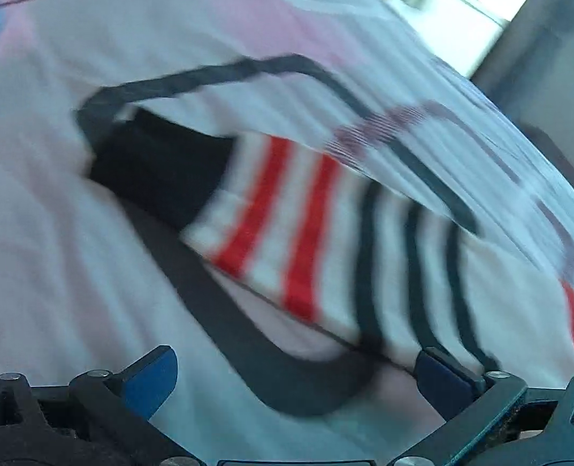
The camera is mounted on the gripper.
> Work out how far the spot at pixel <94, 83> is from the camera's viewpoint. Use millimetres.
218 millimetres
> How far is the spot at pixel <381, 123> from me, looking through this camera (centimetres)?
31.9 centimetres
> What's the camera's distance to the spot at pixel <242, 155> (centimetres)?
21.8 centimetres
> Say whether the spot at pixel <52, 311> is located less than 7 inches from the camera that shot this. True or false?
true
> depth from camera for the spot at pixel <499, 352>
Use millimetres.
209 millimetres
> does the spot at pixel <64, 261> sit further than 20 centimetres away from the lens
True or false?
false
